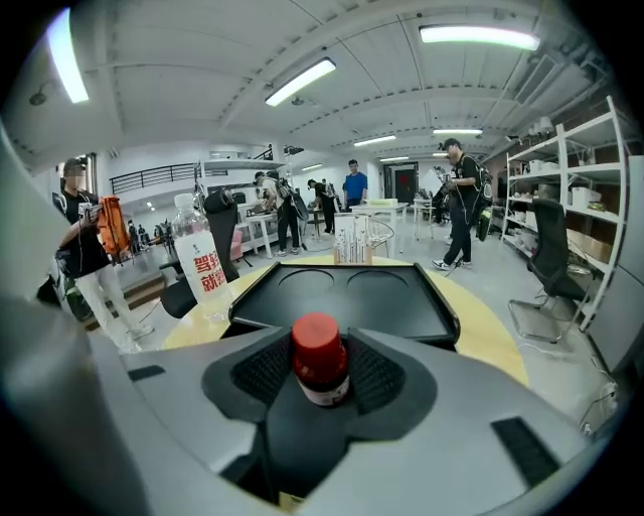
Tell me the distance from the camera to pixel (403, 175). Give it in m.
Answer:
4.64 m
Tell me the distance from the camera to pixel (298, 182). Give it in m.
Answer:
5.11 m
Tell me the distance from the camera to pixel (308, 335). Give it in m.
Answer:
0.08 m
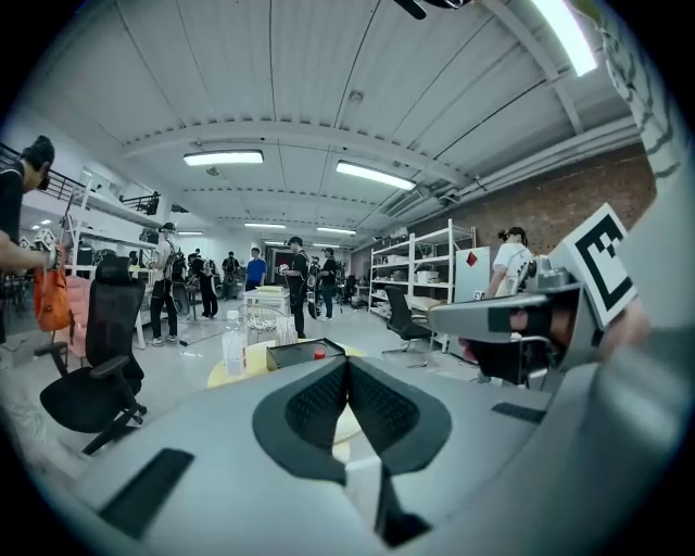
Tell me the distance from the camera to pixel (470, 168). Give it in m.
Answer:
2.01 m
Tell me the distance from the camera to pixel (292, 292). Give it in m.
Answer:
2.34 m
Tell me the distance from the camera to pixel (207, 300). Give it in m.
Answer:
2.76 m
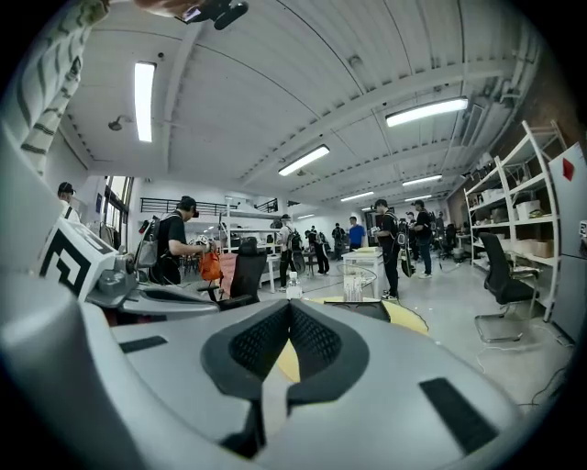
Tell me the distance from the camera to pixel (279, 225). Give it in m.
Answer:
4.02 m
Tell me the distance from the camera to pixel (370, 215). Give it in m.
Answer:
5.24 m
Tell me the distance from the camera to pixel (269, 195). Give it in m.
Answer:
4.34 m
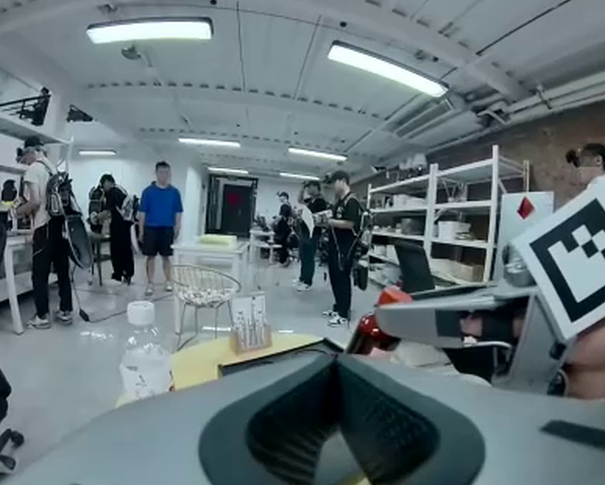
Tell me the distance from the camera to pixel (267, 80). Give it in m.
Answer:
2.78 m
Tell me the distance from the camera to pixel (502, 206). Give it in m.
Answer:
1.71 m
Tell me the distance from the camera to pixel (161, 356). Give it in m.
Answer:
0.25 m
